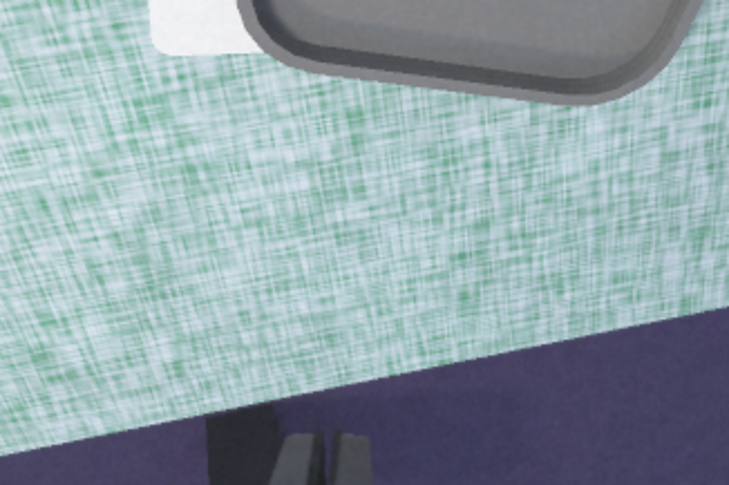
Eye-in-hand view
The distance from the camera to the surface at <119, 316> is 519 mm.
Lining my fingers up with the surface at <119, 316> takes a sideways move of 129 mm left.
